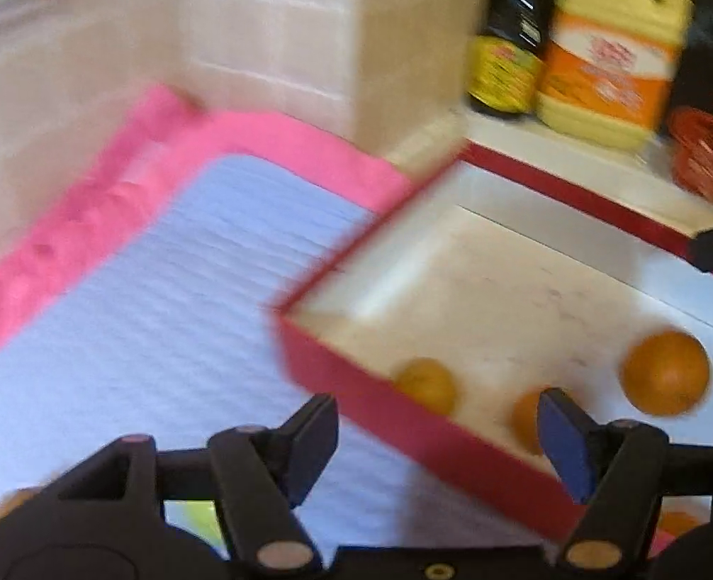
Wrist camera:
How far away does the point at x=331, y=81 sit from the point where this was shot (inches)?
Around 16.0 in.

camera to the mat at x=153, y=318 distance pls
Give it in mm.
Around 364 mm.

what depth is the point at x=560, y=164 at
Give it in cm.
Around 58.1 cm.

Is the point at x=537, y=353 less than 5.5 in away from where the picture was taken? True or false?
False.

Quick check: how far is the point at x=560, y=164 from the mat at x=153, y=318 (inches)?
Around 18.8 in.

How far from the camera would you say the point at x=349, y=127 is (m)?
Around 0.432 m.

